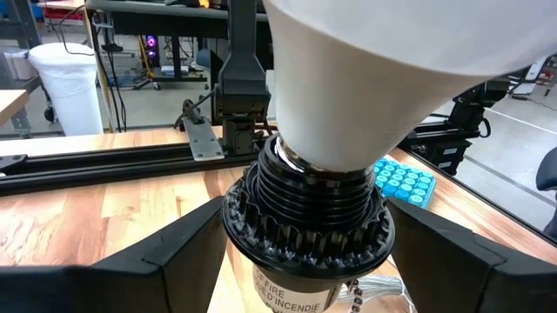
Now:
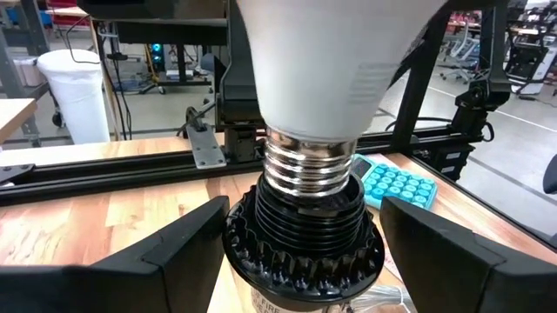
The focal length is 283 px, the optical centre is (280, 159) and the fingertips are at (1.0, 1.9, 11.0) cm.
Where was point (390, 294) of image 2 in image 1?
[391, 284]
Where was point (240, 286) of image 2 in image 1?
[240, 277]
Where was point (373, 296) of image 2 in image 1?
[374, 287]
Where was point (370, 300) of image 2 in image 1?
[371, 290]
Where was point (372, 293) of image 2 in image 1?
[372, 283]
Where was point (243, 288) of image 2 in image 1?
[242, 278]
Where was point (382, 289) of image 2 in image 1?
[383, 280]
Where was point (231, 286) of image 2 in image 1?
[230, 279]
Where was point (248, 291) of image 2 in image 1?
[249, 277]
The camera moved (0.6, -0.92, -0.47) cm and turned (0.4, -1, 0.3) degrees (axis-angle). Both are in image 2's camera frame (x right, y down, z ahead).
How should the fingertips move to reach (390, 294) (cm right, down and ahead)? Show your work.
Same point in image 1: (391, 284)
Lens distortion: small
With the camera's turn undone = (391, 284) rotated by (-0.4, 1, -0.3) degrees = (398, 287)
Shift in x = 398 - 390 = 8 px, too small to triangulate
Depth by eye ≈ 29.8 cm
Right of the camera ≈ 11.7 cm
Down from the camera ≈ 14.4 cm
Offset = (right, down, depth) - fingertips = (11.7, 14.4, 29.8) - (1.0, 1.9, 11.0) = (10.7, 12.5, 18.8) cm
Between the fingers? no
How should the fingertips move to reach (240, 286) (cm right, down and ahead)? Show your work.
Same point in image 1: (240, 277)
Lens distortion: small
With the camera's turn undone = (240, 277) rotated by (-0.4, 1, -0.3) degrees = (246, 279)
Shift in y = 279 - 286 = -7 px, too small to triangulate
Depth by eye ≈ 30.5 cm
Right of the camera ≈ -4.4 cm
Down from the camera ≈ 13.9 cm
Offset = (right, down, depth) - fingertips = (-4.4, 13.9, 30.5) - (1.0, 1.9, 11.0) = (-5.4, 12.0, 19.5) cm
Between the fingers? no
